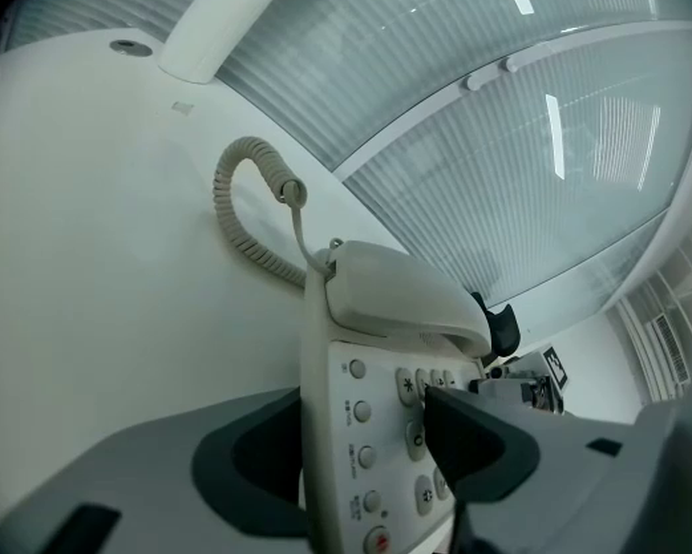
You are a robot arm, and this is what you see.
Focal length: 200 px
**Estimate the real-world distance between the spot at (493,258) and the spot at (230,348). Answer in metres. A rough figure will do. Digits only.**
0.88

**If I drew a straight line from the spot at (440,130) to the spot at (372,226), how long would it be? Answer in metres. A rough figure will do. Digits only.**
0.26

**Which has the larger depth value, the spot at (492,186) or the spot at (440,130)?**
spot at (492,186)

